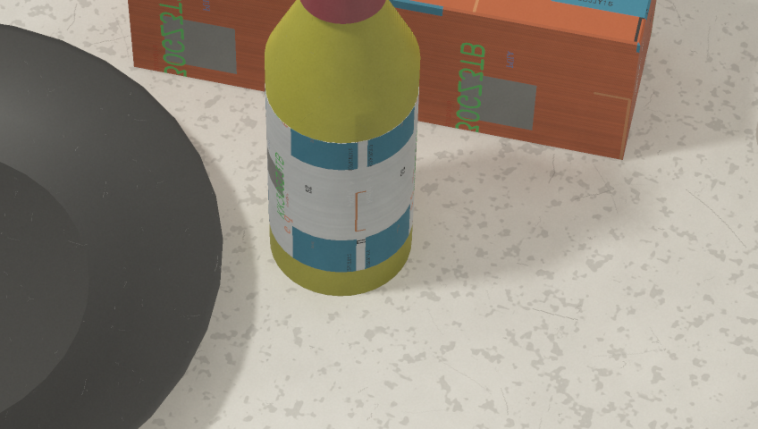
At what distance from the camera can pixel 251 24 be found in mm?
925

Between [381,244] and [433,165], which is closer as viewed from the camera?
[381,244]

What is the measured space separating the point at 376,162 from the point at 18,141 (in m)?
0.166

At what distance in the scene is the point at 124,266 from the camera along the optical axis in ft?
2.918

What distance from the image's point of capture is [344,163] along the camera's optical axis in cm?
83.2

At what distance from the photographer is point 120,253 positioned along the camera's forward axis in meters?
0.894

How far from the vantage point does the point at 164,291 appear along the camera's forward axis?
87.4 centimetres

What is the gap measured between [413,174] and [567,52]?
79mm

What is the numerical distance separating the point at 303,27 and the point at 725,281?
7.99 inches

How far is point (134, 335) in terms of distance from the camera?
34.06 inches

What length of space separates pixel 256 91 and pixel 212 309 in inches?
5.04

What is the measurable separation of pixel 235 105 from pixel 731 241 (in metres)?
0.202

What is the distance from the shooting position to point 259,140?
939 mm

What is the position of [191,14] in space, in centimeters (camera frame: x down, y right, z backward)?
(-7.7, -7.3, -92.9)

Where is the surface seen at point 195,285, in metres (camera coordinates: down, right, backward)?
(0.026, -0.067, -0.869)

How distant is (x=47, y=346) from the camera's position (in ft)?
2.861

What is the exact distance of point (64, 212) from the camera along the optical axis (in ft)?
2.987

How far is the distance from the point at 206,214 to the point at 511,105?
129 mm

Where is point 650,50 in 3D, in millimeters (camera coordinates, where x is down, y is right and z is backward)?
(-67, 110, -973)
